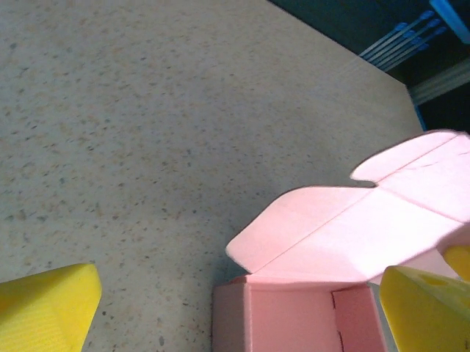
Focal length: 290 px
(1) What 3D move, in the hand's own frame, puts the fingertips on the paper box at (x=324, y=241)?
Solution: Right 58 mm, then down 55 mm, then forward 85 mm.
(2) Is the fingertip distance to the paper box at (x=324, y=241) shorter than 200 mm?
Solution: Yes.
